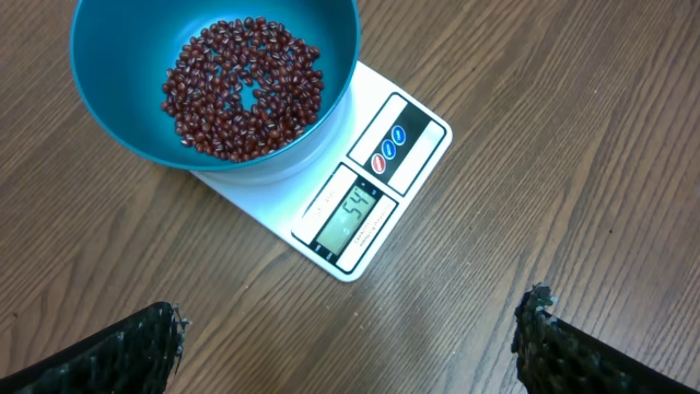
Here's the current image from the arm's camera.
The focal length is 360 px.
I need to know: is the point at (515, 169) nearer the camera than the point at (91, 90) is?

nope

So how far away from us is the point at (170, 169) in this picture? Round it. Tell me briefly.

Depth: 29cm.

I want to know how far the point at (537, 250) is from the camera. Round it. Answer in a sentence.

I'd estimate 29cm.

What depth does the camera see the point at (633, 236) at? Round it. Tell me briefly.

Around 29cm.

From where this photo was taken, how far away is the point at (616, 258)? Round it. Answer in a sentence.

The point at (616, 258) sits about 29cm away.

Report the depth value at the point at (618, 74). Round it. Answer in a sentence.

I'd say 32cm.

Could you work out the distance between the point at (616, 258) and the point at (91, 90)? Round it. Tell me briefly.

About 39cm, straight-line.

